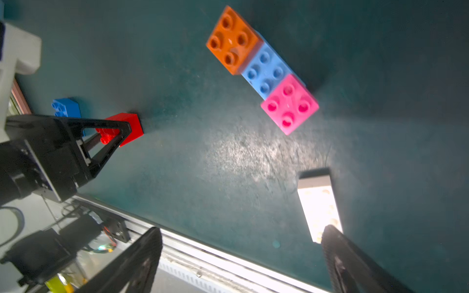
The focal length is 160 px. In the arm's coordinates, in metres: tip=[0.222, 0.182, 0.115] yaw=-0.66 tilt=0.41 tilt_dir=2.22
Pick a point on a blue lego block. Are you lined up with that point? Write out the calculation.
Blue lego block: pixel (264, 68)
Going straight down, the gripper lands at: (274, 159)
Gap right in the picture ~ -0.012 m
Gap up in the picture ~ 0.088 m
Picture right, in the arm's axes = (cos(yaw), sin(yaw)) = (cos(-0.66), sin(-0.66)) = (0.790, -0.613)
Picture up, in the arm's axes = (-sin(yaw), cos(yaw)) = (0.613, 0.790)
Move = gap right * picture right + gap up * picture up = -0.012 * (0.790, -0.613) + 0.088 * (0.613, 0.790) = (0.044, 0.077) m
New position = tip + move = (0.222, 0.182) + (0.044, 0.077) = (0.266, 0.259) m
Length of the move = sqrt(0.044**2 + 0.077**2) = 0.089 m
Lined up (within 0.02 m)? 0.089 >= 0.02, so no
